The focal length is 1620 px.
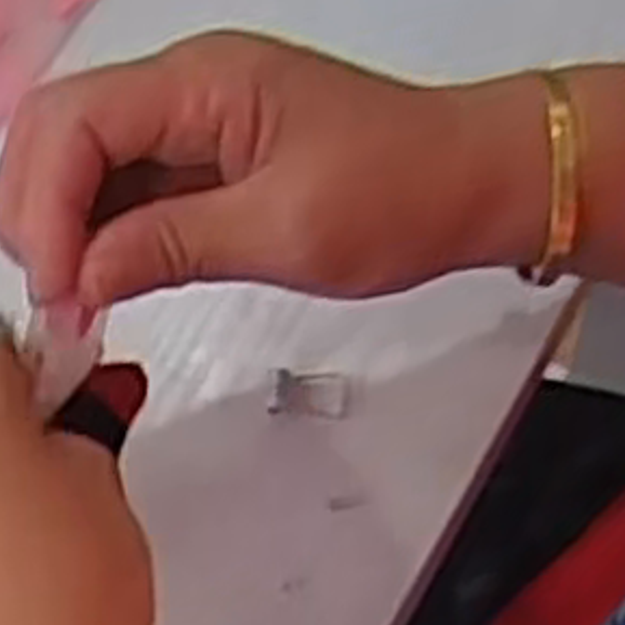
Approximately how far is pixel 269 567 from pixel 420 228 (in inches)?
4.36

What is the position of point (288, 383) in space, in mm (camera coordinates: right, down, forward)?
(-7, 20, 462)

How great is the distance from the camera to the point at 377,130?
38.2 centimetres

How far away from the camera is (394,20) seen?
1.868 feet

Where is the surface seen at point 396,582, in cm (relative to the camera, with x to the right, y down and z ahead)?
(2.2, 7.2, 43.8)

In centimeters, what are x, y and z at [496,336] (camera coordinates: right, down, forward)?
(5.3, 0.7, 47.6)

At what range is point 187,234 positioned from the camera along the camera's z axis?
0.366m

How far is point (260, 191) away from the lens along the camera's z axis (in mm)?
368

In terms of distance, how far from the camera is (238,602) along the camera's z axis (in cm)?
43.1

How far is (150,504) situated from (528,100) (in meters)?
0.148

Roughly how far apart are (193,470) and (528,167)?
129mm

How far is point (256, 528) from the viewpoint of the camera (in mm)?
443

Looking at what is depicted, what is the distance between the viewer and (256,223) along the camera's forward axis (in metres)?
0.367

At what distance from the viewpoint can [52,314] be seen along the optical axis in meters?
0.364

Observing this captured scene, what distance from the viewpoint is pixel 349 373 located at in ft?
1.541
